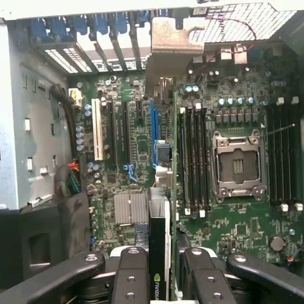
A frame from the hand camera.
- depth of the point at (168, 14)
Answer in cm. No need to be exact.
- 24 cm
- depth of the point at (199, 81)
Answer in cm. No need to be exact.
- 36 cm
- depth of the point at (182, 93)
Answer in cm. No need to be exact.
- 36 cm
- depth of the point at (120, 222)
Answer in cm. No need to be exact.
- 35 cm
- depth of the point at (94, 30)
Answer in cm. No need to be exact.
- 25 cm
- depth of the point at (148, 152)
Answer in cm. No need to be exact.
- 36 cm
